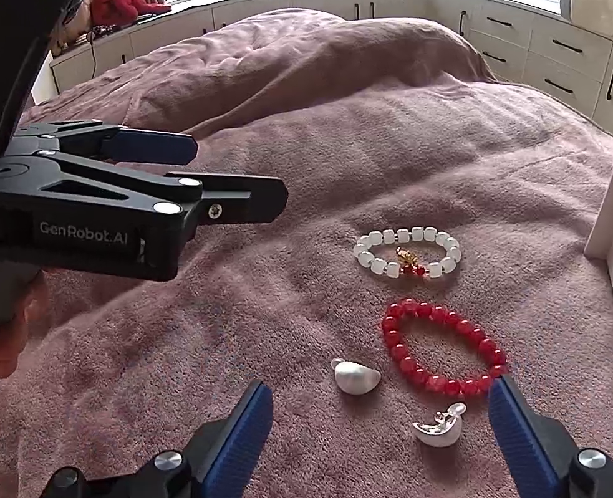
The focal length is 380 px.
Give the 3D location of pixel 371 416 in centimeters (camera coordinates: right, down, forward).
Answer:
(3.2, 8.7, 18.4)

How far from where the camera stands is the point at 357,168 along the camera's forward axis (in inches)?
12.65

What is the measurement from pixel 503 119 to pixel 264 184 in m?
0.347

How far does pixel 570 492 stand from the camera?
53 mm

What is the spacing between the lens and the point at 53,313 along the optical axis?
0.260 meters

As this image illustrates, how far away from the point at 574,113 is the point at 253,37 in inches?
27.38

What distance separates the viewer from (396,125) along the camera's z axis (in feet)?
1.163

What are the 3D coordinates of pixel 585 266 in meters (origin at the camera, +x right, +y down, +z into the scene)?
(0.200, 0.009, 0.223)

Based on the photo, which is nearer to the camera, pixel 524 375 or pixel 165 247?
pixel 165 247

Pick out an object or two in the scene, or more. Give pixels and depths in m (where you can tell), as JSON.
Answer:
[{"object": "silver pendant", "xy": [441, 428], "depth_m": 0.168}, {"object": "white bead bracelet", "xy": [406, 253]}, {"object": "white pearl-like pendant", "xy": [357, 376], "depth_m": 0.195}, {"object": "red bead bracelet", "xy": [441, 345]}]

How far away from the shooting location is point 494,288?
0.223 m

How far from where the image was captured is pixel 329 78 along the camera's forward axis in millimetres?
448

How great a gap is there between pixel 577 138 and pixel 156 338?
1.489 feet

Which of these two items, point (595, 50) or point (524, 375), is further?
point (595, 50)

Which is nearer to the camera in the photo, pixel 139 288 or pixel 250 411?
pixel 250 411

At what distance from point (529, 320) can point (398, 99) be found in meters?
0.286

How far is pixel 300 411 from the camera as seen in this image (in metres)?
0.190

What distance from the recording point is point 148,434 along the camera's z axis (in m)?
0.186
